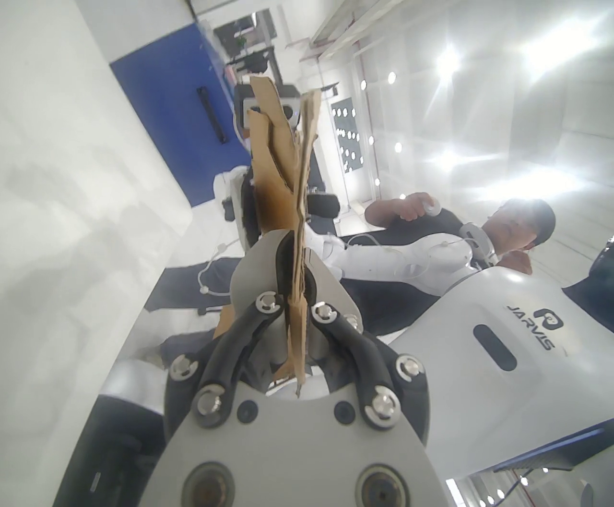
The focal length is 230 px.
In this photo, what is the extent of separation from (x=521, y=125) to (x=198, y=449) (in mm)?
5209

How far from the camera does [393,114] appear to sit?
6.08 m

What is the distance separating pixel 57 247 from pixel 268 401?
1.054ft

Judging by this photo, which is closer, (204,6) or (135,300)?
(135,300)

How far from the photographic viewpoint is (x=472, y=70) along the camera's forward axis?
3764mm

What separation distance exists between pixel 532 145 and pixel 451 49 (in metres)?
2.41

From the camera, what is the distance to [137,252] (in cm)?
36.8

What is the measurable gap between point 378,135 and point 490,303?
7859 millimetres

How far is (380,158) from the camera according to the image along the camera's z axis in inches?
282.43

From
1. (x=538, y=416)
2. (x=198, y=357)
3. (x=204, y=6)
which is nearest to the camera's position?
(x=198, y=357)

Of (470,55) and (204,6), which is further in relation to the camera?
(204,6)

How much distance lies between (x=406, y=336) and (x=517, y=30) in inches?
199.75

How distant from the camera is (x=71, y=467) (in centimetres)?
17.8

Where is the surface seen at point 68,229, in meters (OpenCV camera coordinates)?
(-0.277, -0.029, 0.261)

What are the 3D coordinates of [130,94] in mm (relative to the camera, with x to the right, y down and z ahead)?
(-418, -394, 538)

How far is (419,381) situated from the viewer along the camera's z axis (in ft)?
0.23

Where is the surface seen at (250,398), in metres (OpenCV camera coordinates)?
(-0.013, 0.041, 0.063)

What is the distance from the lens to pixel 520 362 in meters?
0.28

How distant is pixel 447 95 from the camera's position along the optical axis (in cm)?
445.1

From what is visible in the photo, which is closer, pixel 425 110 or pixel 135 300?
pixel 135 300

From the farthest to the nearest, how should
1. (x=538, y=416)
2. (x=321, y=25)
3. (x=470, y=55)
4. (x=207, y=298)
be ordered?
(x=321, y=25), (x=470, y=55), (x=207, y=298), (x=538, y=416)

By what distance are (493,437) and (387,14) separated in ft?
25.99

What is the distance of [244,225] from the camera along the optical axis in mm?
226
